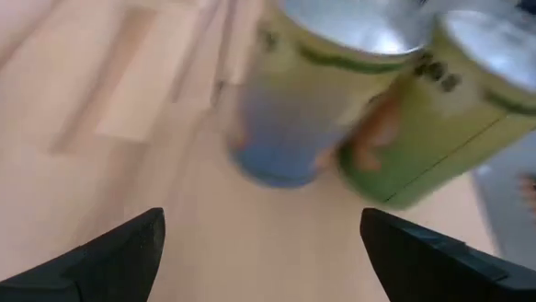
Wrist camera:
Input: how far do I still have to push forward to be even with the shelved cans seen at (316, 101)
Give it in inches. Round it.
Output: Approximately 1 in.
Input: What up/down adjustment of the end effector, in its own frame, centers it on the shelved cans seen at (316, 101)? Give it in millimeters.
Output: 38 mm up.
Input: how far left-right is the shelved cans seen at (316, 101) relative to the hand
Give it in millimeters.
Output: 20 mm to the right.
